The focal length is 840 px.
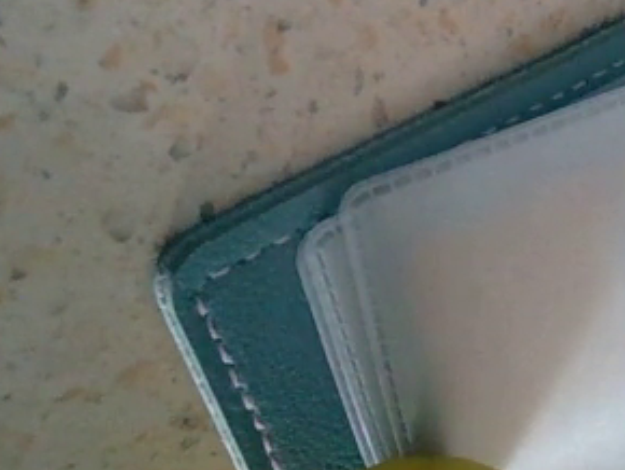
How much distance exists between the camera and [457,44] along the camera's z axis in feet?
0.268

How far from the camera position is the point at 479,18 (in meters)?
0.082

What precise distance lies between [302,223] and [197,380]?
0.018 metres

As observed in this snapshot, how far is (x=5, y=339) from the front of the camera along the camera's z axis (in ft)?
0.236

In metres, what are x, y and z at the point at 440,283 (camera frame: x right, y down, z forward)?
(0.013, 0.005, 0.086)

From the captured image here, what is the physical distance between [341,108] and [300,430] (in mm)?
32

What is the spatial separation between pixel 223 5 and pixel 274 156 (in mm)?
14

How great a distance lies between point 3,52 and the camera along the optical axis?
2.53 inches

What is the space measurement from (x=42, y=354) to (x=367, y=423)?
0.108ft

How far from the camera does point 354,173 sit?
3.13 inches

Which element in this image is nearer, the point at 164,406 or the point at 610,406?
the point at 164,406

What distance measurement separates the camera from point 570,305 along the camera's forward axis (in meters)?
0.094

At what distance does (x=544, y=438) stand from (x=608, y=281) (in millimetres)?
20

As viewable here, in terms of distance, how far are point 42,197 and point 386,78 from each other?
0.106 feet

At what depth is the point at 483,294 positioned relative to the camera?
8.9cm

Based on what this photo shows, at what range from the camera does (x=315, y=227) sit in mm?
79

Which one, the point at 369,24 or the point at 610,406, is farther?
the point at 610,406

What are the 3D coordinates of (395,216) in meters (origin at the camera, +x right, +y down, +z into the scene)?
(0.008, -0.002, 0.082)

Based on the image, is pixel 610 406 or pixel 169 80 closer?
pixel 169 80

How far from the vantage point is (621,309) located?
9.8 centimetres

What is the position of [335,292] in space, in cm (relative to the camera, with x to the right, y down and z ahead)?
(0.2, 0.5, 8.1)
